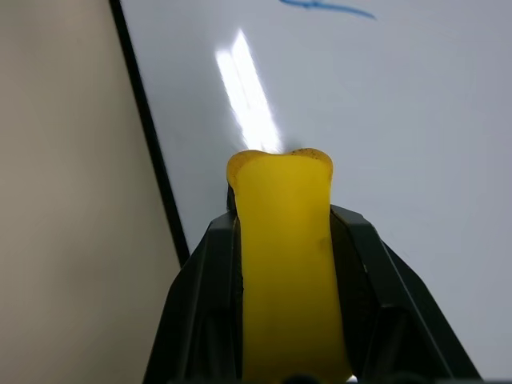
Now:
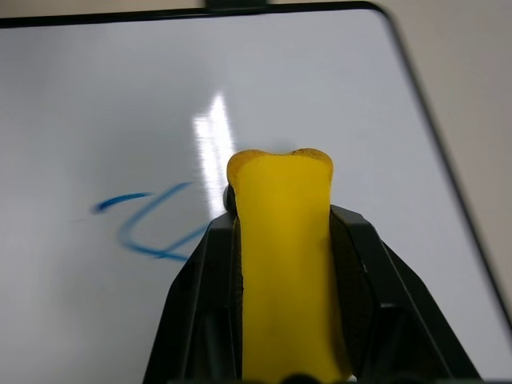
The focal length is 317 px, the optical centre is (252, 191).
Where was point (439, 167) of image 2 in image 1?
out of view
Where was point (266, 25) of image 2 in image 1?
out of view
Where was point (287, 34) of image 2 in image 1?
out of view
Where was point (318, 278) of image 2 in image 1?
moved
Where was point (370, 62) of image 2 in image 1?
out of view
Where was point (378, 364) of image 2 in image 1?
on the gripper
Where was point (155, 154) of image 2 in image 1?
out of view
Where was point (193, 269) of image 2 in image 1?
on the gripper
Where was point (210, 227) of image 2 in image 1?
on the gripper
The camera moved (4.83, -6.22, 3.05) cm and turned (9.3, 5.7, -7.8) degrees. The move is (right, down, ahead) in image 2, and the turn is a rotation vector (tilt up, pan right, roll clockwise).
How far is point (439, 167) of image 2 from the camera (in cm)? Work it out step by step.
Same point in image 1: out of view, so can't triangulate
Estimated depth ~ 13.6 cm
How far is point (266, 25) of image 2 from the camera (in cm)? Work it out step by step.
Same point in image 1: out of view, so can't triangulate
Estimated depth ~ 14.3 cm
